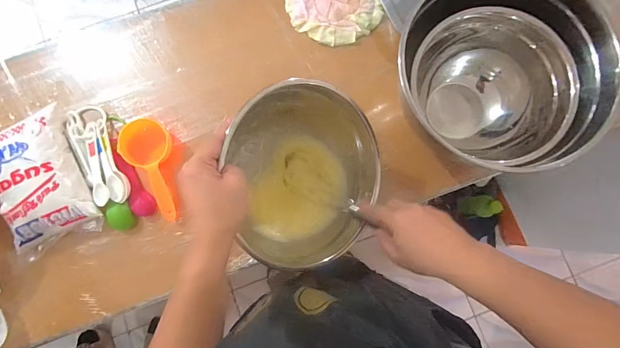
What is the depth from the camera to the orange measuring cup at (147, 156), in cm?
54.7
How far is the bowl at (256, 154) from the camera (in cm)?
46.9
